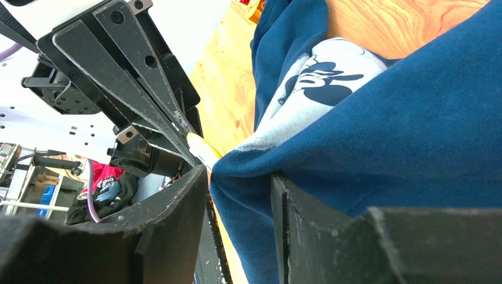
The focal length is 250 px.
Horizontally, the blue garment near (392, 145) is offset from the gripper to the right.
